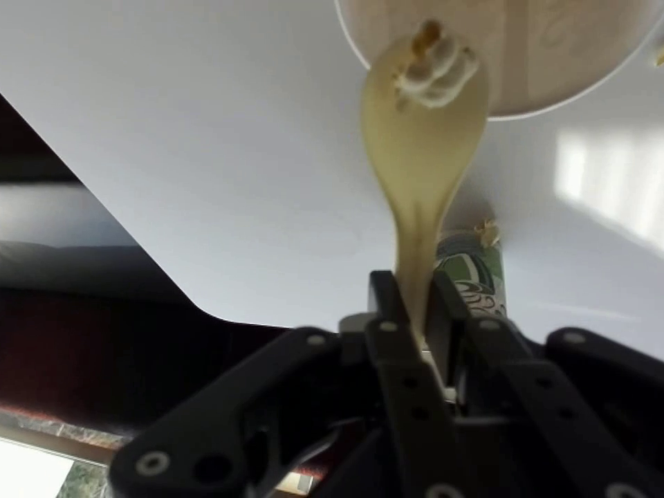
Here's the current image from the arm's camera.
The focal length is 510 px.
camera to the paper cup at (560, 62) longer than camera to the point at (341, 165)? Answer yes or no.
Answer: no
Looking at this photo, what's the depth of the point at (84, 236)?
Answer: 99.4 centimetres
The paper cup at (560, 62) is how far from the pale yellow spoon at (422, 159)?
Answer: 5.9 centimetres
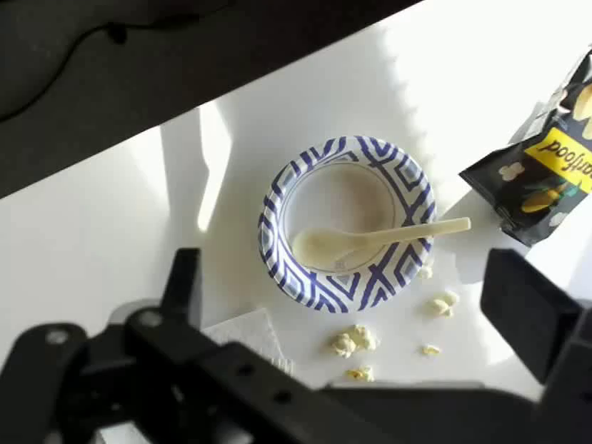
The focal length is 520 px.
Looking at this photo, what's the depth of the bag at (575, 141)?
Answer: 42.7 centimetres
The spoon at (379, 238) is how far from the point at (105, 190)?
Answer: 22.9 centimetres
